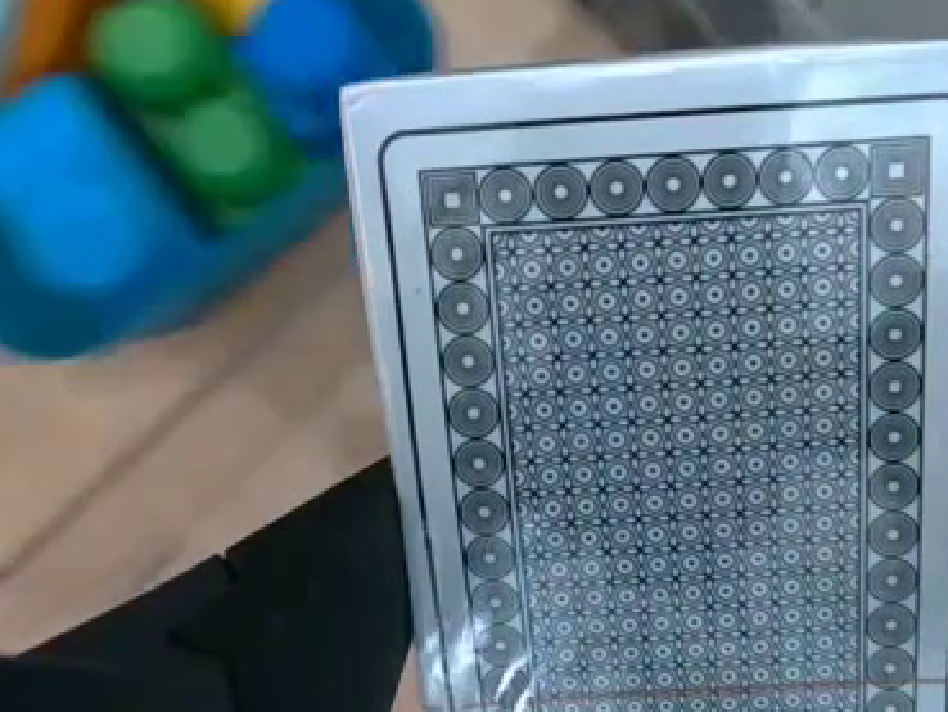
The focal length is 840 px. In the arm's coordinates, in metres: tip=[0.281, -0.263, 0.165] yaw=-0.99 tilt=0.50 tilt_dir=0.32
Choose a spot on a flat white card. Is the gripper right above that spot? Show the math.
Flat white card: pixel (687, 389)
Going straight down, the gripper lands at: (680, 484)
Error right in the image ≈ -0.005 m
Error up in the image ≈ 0.011 m
Image right, in the arm's axes = (cos(yaw), sin(yaw)) = (cos(-0.99), sin(-0.99)) = (0.549, -0.836)
Image up, in the arm's axes = (-sin(yaw), cos(yaw)) = (0.836, 0.549)
Move = error right × image right + error up × image up = -0.005 × (0.549, -0.836) + 0.011 × (0.836, 0.549) = (0.006, 0.010) m
Target = tip + move = (0.281, -0.263) + (0.006, 0.010) = (0.287, -0.253) m
Distance to move = √(0.006² + 0.010²) = 0.012 m
Lined up (within 0.02 m)? 0.012 < 0.02, so yes
